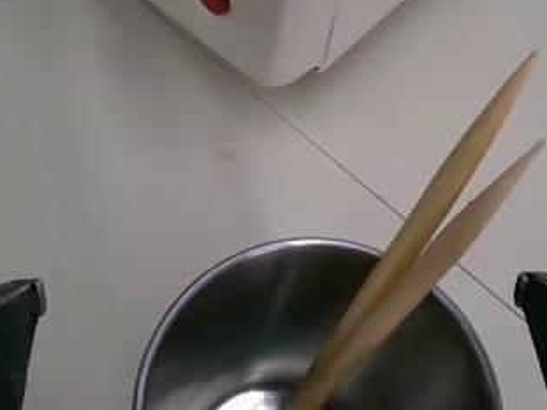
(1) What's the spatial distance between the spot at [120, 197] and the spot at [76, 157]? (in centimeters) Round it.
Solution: 2 centimeters.
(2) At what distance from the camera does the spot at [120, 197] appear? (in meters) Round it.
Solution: 0.23 meters.
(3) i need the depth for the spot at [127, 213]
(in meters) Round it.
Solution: 0.23 meters.
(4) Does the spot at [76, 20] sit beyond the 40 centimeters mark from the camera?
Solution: No.
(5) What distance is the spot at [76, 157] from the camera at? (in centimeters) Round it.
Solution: 24 centimeters.
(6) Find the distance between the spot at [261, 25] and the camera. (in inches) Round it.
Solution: 8 inches.
